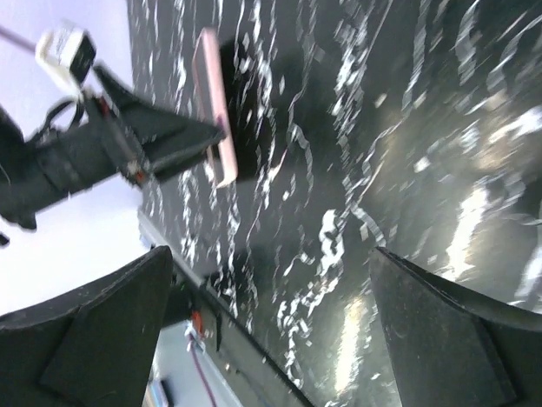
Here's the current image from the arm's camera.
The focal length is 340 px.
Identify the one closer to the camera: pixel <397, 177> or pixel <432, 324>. Pixel <432, 324> is nearer.
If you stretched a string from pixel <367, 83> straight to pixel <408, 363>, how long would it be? Looks like 0.171 meters.
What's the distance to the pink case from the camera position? Looks like 0.347 meters.
